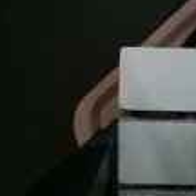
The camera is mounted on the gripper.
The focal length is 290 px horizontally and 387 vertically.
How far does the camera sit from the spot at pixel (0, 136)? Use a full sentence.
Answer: The spot at pixel (0, 136) is at a depth of 24.9 cm.
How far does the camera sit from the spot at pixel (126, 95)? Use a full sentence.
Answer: The spot at pixel (126, 95) is at a depth of 11.7 cm.
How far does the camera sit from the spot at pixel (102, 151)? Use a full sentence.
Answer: The spot at pixel (102, 151) is at a depth of 10.8 cm.
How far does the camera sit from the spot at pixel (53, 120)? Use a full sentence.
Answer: The spot at pixel (53, 120) is at a depth of 23.9 cm.
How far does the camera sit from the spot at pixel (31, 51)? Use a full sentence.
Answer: The spot at pixel (31, 51) is at a depth of 24.3 cm.
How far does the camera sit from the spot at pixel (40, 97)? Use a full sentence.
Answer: The spot at pixel (40, 97) is at a depth of 24.1 cm.
